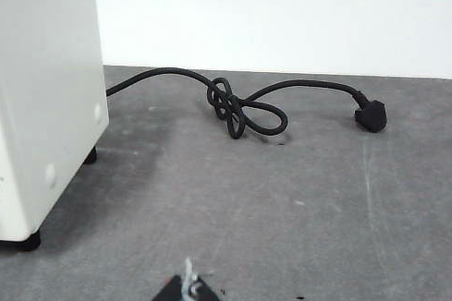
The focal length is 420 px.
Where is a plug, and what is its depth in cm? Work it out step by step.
Location: (372, 117)
Endpoints: (365, 105), (380, 130)
Size in the image = sqrt((380 - 365)^2 + (130 - 105)^2) = 29 px
Physical size ≈ 3.5 cm
Depth = focal length * physical size / size in the image = 420 * 3.5 / 29 = 50.7 cm
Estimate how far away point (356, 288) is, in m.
0.296
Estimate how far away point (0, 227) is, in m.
0.286
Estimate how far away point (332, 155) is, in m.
0.466
